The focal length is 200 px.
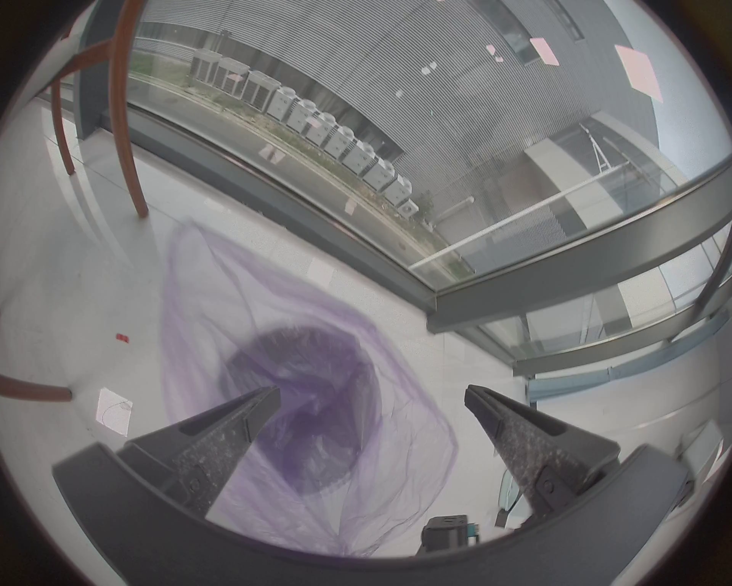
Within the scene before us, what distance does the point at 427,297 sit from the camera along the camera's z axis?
2.506 ft

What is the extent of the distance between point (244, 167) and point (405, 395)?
0.825m

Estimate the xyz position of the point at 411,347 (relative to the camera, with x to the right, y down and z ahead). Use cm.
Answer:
(16.5, 19.7, 68.8)

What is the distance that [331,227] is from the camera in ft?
1.811

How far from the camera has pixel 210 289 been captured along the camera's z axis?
0.351 m

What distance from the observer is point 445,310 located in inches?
29.38

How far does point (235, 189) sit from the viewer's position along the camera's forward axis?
0.409m

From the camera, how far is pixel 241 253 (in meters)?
0.416

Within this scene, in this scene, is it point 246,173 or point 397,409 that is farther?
point 397,409

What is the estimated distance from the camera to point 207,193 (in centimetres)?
38.7

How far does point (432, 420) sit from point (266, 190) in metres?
0.925

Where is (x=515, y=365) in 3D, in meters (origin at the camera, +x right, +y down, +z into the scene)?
(1.388, 0.673, 1.500)

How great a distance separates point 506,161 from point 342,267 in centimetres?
51.6

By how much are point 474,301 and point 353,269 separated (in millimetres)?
445

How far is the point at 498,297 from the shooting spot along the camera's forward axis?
0.594 m

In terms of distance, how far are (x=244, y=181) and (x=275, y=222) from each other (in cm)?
13.5

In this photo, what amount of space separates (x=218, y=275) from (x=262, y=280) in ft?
0.330

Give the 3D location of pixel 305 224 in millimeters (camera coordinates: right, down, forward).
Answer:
(-160, -183, 501)

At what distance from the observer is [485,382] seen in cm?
104.6

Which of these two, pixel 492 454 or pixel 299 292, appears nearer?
pixel 299 292

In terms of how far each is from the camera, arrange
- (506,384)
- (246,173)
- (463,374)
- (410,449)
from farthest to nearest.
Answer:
(506,384)
(463,374)
(410,449)
(246,173)

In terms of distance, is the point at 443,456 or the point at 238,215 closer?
the point at 238,215

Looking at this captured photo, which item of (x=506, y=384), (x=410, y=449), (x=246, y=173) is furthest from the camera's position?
(x=506, y=384)
